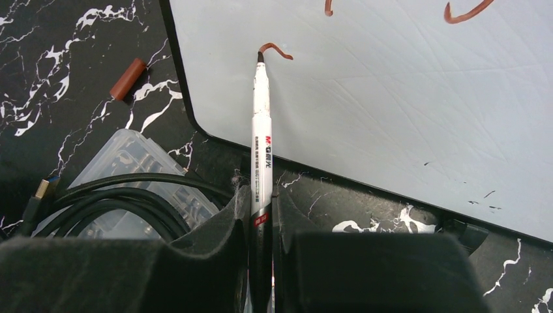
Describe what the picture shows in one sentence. A dark gripper holds an uncapped marker against a white board marked with brown strokes, while a loose cap, a clear plastic box and a coiled black cable lie on a black surface with white veins.
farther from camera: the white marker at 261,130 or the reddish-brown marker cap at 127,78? The reddish-brown marker cap
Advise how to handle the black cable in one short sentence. Lift the cable gently by its loops and avoid pulling on the connector or bending it sharply.
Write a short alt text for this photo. A gripper holds a white marker with its tip at a brown stroke on a white board.
